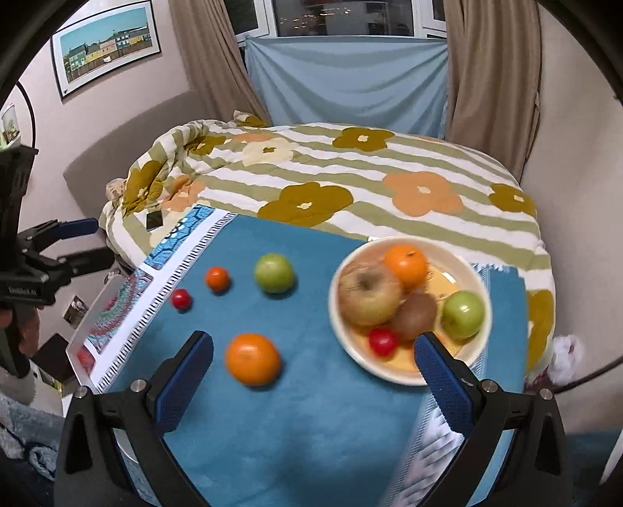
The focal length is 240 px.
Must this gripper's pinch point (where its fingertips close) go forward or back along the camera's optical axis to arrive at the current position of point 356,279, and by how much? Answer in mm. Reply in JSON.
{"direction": "forward", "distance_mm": 109}

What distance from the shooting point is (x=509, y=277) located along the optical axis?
0.910ft

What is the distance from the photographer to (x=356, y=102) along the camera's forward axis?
3.990 ft

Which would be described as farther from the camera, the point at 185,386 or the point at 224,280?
the point at 224,280

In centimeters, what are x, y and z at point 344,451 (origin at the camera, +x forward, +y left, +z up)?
(18.7, -3.2, -18.6)

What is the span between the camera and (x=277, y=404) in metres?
0.23

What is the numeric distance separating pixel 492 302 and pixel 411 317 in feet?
0.51

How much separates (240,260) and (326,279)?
142mm

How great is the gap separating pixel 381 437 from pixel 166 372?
22.0 cm

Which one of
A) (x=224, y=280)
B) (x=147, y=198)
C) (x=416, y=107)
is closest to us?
(x=224, y=280)

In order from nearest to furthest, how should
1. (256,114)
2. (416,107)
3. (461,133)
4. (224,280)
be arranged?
(224,280), (461,133), (416,107), (256,114)

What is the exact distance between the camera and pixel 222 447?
0.637 feet

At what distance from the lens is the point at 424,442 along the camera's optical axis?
0.586ft

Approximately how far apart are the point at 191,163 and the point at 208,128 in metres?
0.45

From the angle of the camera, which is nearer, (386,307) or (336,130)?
(386,307)

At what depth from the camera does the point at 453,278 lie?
0.29 meters

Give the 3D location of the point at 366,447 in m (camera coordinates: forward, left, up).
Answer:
(0.187, -0.055, -0.182)

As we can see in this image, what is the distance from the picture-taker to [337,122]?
1367 millimetres

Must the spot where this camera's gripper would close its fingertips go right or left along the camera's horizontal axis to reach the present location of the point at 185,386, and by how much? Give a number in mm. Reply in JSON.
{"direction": "left", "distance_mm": 50}

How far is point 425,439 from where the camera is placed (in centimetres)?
18.0

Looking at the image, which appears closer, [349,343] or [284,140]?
[349,343]

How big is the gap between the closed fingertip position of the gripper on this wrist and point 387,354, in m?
0.14

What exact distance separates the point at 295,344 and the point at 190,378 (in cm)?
19.9

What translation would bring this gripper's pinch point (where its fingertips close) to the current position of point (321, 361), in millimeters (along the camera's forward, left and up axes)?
(125, -10, -70)

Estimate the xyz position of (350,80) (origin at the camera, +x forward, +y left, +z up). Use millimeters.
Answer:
(1119, -232, 1134)

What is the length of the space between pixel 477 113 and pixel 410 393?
4.442 ft

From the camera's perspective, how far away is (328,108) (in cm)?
131.4
